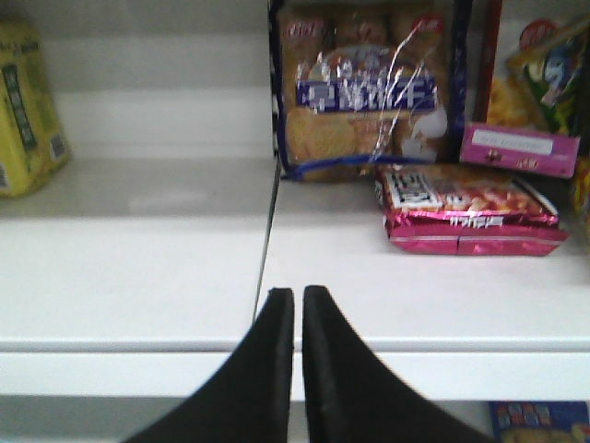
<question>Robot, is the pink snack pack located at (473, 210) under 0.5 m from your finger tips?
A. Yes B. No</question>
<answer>A</answer>
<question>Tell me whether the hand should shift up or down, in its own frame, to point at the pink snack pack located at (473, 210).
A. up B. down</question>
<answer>B</answer>
